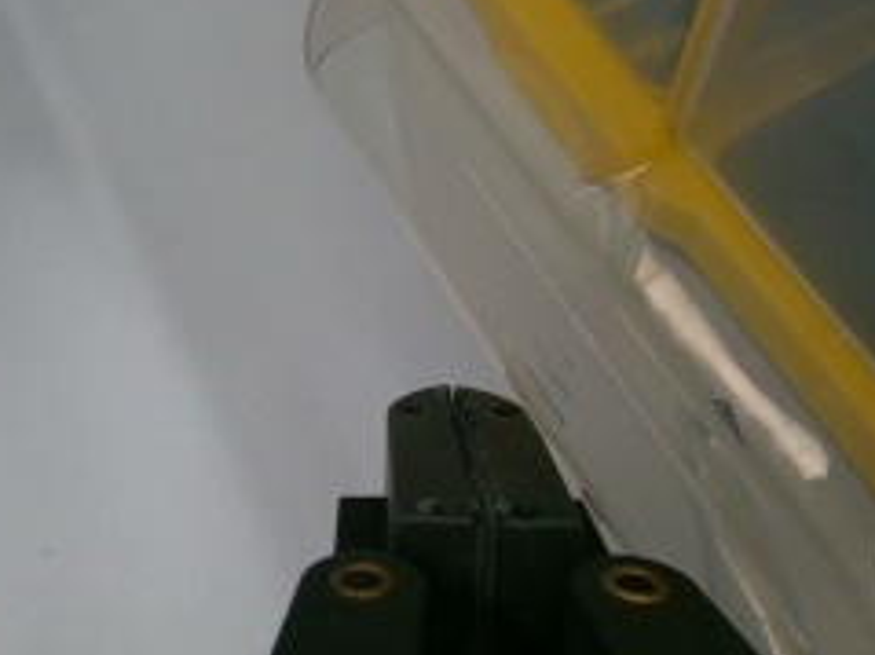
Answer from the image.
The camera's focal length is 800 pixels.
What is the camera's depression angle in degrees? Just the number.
65
